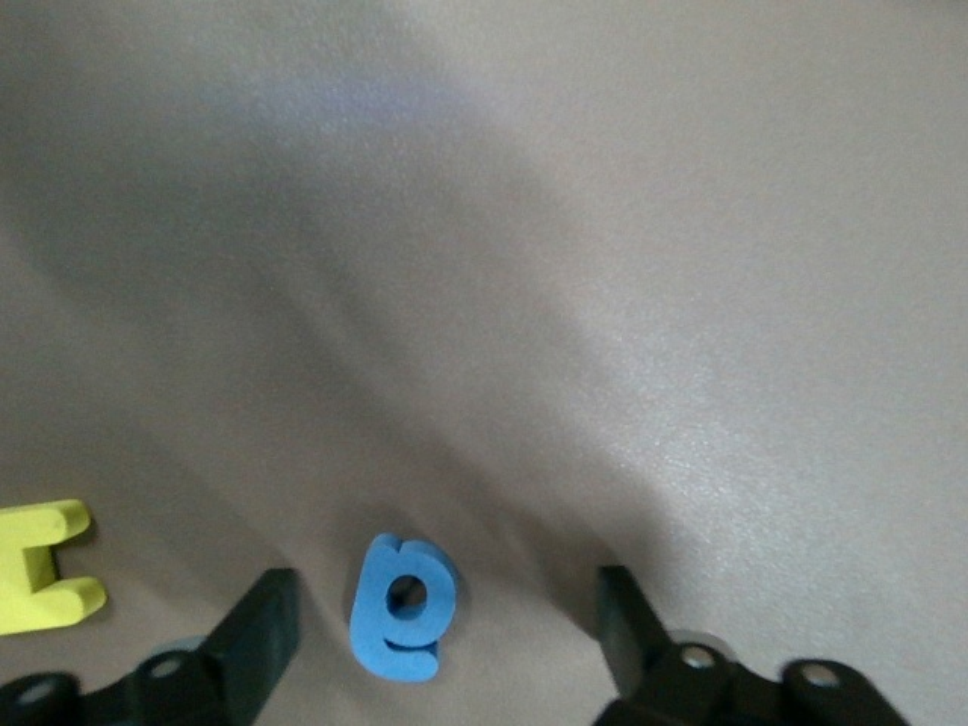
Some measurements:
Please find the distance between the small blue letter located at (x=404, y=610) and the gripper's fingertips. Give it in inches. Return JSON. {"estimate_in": 0.9}
